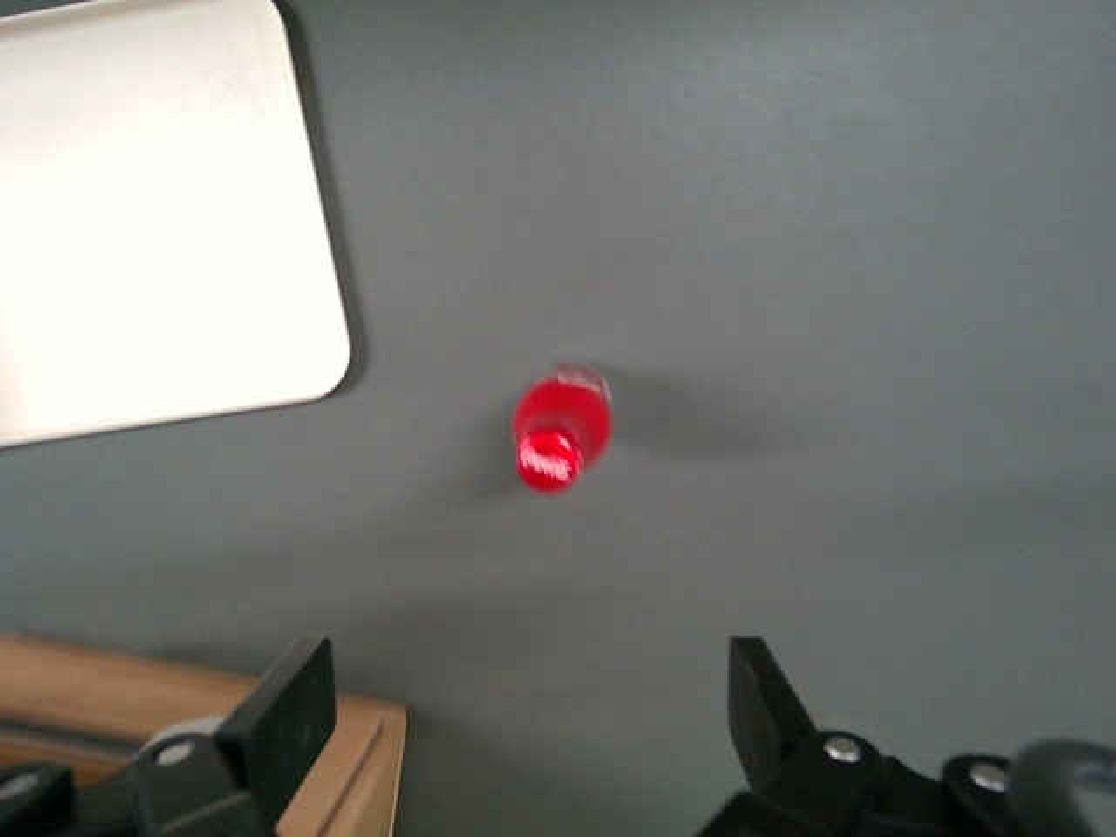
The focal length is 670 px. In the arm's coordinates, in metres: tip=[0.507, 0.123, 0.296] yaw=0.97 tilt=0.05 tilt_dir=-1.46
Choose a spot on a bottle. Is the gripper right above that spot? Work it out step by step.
Bottle: pixel (544, 426)
Going straight down, the gripper lands at: (557, 490)
Error right in the picture ≈ -0.006 m
Error up in the picture ≈ 0.026 m
Picture right, in the arm's axes = (cos(yaw), sin(yaw)) = (cos(0.97), sin(0.97)) = (0.565, 0.825)
Picture up, in the arm's axes = (-sin(yaw), cos(yaw)) = (-0.825, 0.565)
Move = error right × picture right + error up × picture up = -0.006 × (0.565, 0.825) + 0.026 × (-0.825, 0.565) = (-0.025, 0.010) m
Target = tip + move = (0.507, 0.123) + (-0.025, 0.010) = (0.482, 0.133) m
Length of the move = √((-0.025)² + 0.010²) = 0.027 m
Lined up (within 0.02 m)? 0.027 ≥ 0.02, so no
